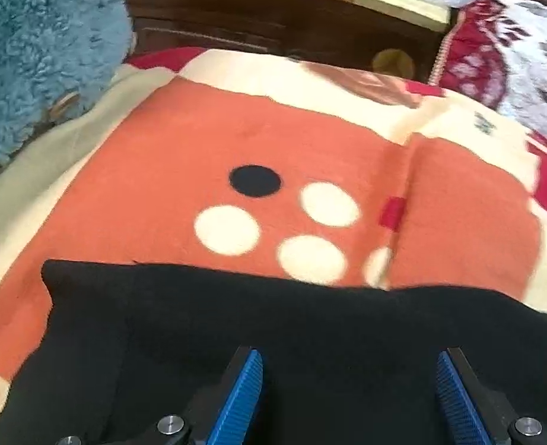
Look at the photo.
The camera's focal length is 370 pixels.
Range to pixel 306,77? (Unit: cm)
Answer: Approximately 31.0 cm.
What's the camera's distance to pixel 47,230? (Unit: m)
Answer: 0.192 m, roughly.
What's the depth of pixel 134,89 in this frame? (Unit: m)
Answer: 0.275 m.
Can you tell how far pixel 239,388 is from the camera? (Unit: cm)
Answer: Looks like 9.4 cm.
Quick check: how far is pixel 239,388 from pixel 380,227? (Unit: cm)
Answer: They're about 14.2 cm apart.
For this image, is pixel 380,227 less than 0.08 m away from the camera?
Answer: nope
